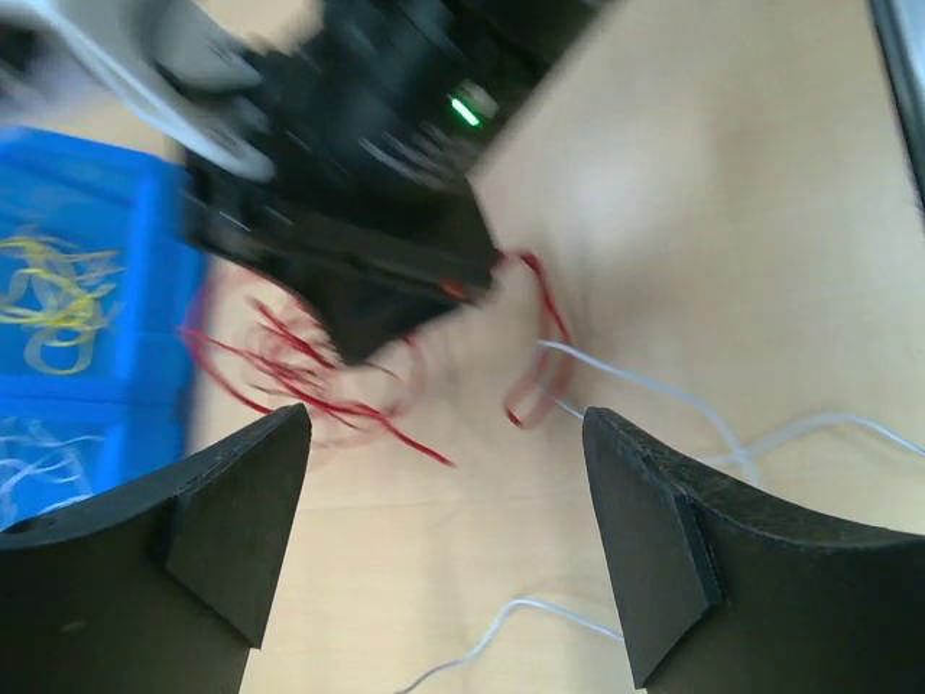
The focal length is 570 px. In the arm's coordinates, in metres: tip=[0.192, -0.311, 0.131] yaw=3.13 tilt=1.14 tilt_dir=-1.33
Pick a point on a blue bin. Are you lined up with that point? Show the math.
Blue bin: at (94, 195)
Spot straight below the gripper: (585, 433)
Offset right in the picture ≈ -0.314 m
Offset up in the picture ≈ 0.167 m
Picture right, in the arm's axes = (cos(yaw), sin(yaw)) = (cos(3.13), sin(3.13)) = (-1.000, 0.012)
Picture up, in the arm's axes = (-sin(yaw), cos(yaw)) = (-0.012, -1.000)
Move = offset right × picture right + offset up × picture up = -0.314 × (-1.000, 0.012) + 0.167 × (-0.012, -1.000) = (0.312, -0.171) m
Target = tip + move = (0.192, -0.311) + (0.312, -0.171) = (0.504, -0.482) m
Length of the move = √(0.312² + (-0.171)²) = 0.356 m
Lined up (within 0.02 m)? 0.356 ≥ 0.02, so no
